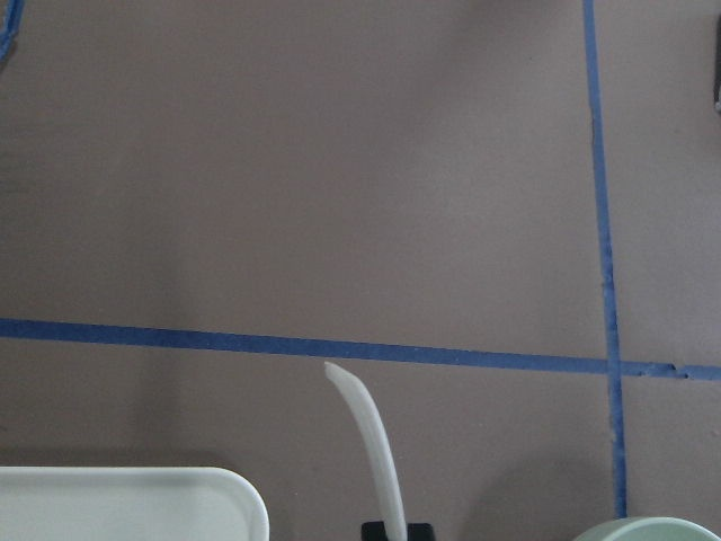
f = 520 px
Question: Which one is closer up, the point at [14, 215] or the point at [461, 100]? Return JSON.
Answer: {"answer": "point at [14, 215]"}

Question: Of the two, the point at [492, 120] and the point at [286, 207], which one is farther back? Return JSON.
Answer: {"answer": "point at [492, 120]"}

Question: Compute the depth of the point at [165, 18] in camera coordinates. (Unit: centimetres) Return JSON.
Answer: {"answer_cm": 33.4}

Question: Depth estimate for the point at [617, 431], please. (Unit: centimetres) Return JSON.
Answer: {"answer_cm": 34.4}

